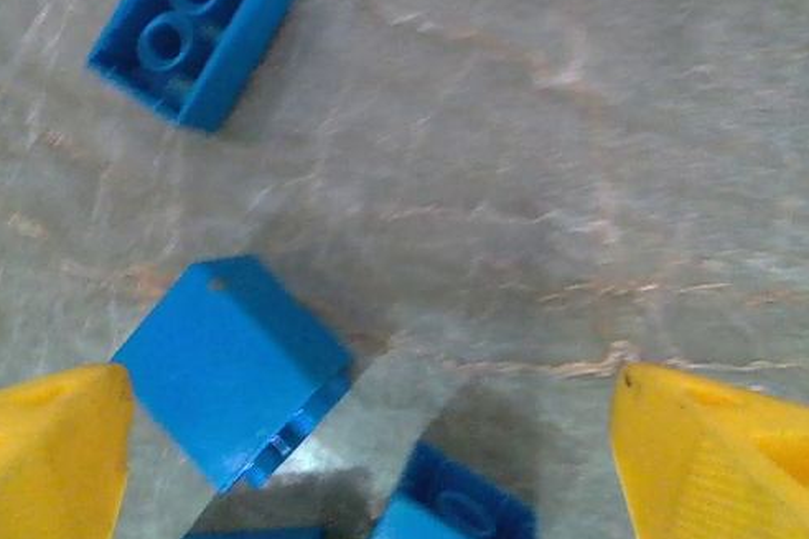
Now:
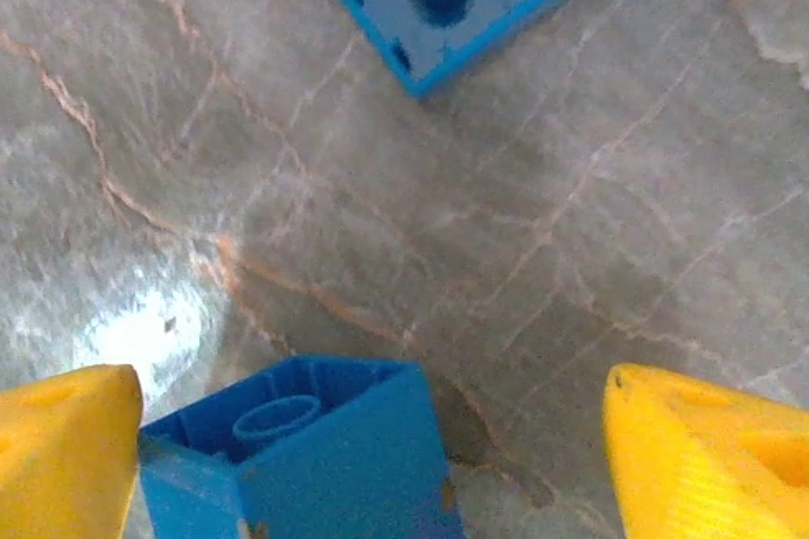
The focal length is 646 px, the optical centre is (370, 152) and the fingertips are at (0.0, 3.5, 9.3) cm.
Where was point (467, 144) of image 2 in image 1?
[253, 148]
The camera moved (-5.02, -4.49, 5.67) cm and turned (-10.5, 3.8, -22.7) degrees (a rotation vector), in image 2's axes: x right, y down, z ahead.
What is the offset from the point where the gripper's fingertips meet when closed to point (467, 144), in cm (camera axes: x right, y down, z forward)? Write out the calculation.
Match in image 1: (253, 148)
Lens distortion: small
With the camera's turn undone = (253, 148) rotated by (10.5, -3.8, 22.7) degrees = (241, -25)
Parallax in x = 241 - 467 = -226 px
Pixels from centre = 241 - 370 = -129 px
Depth = (focal length * move right - pixels from centre * move ahead) / parallax = (646 * (-5.02) - (-129) * 5.67) / (-226) = (-3242.92 - (-731.43)) / (-226) = -2511.49 / (-226) = 11.1 cm
Right of the camera = (x - centre x) * depth / focal length = (467 - 370) * 11.1 / 646 = 1.7 cm
Down from the camera = (y - centre y) * depth / focal length = (144 - 152) * 11.1 / 646 = -0.1 cm
From the fingertips = (right, down, depth) - fingertips = (1.7, -0.1, 11.1) - (0.0, 3.5, 9.3) = (1.7, -3.6, 1.8) cm
Would closing now pinch that exact spot? no
